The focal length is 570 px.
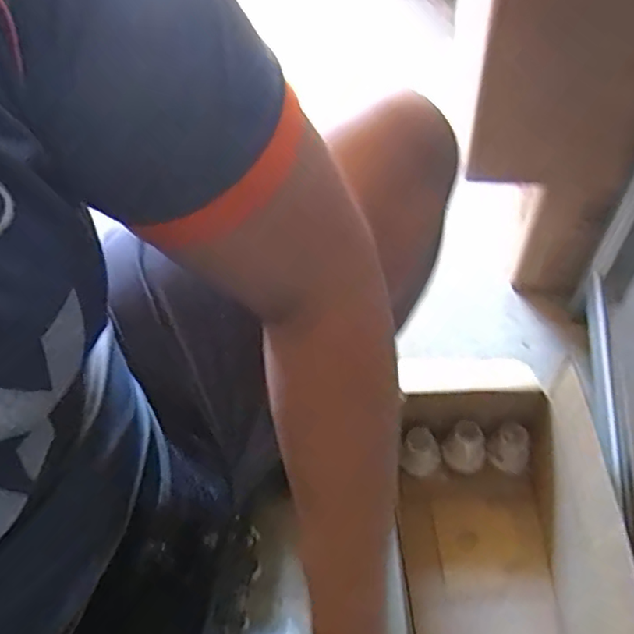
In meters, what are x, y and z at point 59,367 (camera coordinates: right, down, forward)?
(-0.110, 0.022, 0.258)

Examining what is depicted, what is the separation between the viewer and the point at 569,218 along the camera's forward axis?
0.805 m

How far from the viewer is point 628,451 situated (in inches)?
23.54

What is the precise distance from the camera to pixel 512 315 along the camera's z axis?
0.892 metres

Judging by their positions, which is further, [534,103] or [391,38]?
[391,38]

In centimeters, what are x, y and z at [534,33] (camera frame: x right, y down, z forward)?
(24.4, -31.6, 64.0)

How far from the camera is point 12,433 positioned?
0.245 metres

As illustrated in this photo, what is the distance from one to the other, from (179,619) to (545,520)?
47.7 cm

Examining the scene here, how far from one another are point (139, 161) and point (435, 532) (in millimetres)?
623

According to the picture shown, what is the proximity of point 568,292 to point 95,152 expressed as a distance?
77.4 centimetres

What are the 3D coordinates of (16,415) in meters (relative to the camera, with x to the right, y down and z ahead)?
(-0.121, 0.040, 0.243)

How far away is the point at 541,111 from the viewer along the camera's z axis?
0.723 m

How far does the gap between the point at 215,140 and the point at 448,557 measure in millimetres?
618

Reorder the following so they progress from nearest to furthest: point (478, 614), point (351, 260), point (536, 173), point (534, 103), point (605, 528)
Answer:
point (351, 260)
point (605, 528)
point (478, 614)
point (534, 103)
point (536, 173)

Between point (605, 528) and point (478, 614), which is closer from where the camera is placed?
point (605, 528)

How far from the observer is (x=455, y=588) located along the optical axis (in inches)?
26.30

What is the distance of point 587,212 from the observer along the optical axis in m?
0.776

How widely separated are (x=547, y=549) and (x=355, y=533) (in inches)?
15.48

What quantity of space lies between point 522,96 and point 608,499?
0.494m

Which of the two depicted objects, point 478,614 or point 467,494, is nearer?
point 478,614

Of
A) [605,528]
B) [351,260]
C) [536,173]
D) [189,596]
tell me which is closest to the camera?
[351,260]

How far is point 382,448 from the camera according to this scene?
0.381m

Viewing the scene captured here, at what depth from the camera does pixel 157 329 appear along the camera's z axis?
0.420 m
